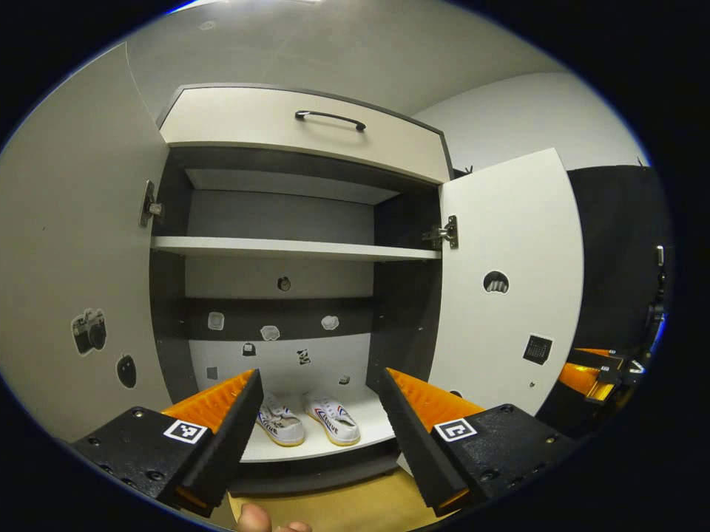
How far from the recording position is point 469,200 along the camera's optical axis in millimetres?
371

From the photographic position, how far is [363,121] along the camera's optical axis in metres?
0.348

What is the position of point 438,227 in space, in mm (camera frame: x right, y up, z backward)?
(170, 87, -448)

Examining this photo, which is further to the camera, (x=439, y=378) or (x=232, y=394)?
(x=439, y=378)

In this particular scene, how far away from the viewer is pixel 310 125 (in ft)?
0.993

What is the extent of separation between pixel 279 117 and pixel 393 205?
0.374 m

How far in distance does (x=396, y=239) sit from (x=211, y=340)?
21.07 inches

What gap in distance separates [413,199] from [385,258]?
185 millimetres

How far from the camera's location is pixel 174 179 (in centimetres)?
26.8

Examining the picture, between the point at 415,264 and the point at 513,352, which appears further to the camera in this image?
the point at 415,264

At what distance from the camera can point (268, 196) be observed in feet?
1.728

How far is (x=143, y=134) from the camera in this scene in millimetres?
127

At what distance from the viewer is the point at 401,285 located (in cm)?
55.6

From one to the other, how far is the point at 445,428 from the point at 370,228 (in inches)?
24.61

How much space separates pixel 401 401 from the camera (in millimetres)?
102

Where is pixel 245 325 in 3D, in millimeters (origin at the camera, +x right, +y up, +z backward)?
(-261, -165, -509)

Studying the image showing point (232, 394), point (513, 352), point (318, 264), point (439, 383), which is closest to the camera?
point (232, 394)

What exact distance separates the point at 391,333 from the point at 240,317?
376 millimetres

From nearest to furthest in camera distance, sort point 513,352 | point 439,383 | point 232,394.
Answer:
point 232,394
point 513,352
point 439,383

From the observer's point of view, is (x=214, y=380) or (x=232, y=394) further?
(x=214, y=380)

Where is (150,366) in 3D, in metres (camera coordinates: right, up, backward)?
(-0.226, -0.133, -0.169)

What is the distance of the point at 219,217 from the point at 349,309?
0.431 m

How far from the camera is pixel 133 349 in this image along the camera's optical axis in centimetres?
14.0
